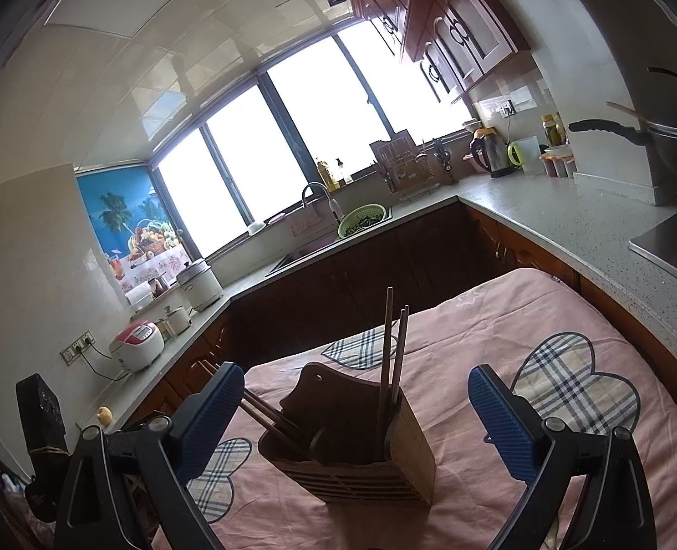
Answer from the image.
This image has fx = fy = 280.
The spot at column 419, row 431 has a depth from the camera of twenty-four centimetres.
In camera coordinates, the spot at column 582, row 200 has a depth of fifty-two centimetres.
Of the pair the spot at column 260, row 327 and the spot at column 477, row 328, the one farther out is the spot at column 260, row 327.
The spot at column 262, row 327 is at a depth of one hundred seventy-five centimetres.
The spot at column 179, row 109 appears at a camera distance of one hundred seventy-five centimetres.
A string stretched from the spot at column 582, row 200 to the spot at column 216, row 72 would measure two hundred thirty-one centimetres.
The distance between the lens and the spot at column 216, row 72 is one hundred fifty-six centimetres.
